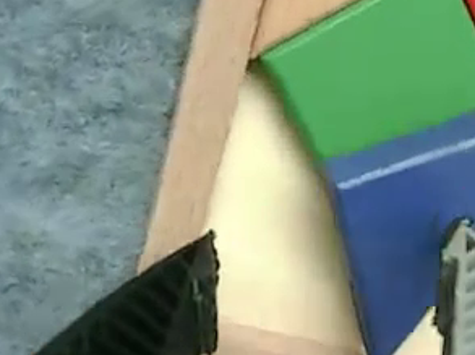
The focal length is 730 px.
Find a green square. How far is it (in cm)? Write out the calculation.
Location: (388, 64)
Endpoints: (287, 113), (474, 26)
Size in the image = sqrt((474 - 287)**2 + (113 - 26)**2) = 206 px
Physical size ~ 3.6 cm
Depth = focal length * physical size / size in the image = 730 * 3.6 / 206 = 12.8 cm
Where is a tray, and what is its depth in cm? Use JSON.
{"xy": [227, 70], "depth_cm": 12.9}
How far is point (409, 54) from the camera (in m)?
0.127
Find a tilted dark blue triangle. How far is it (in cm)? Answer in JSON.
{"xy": [436, 190], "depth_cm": 12.8}
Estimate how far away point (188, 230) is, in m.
0.136
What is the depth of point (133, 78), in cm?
13.4
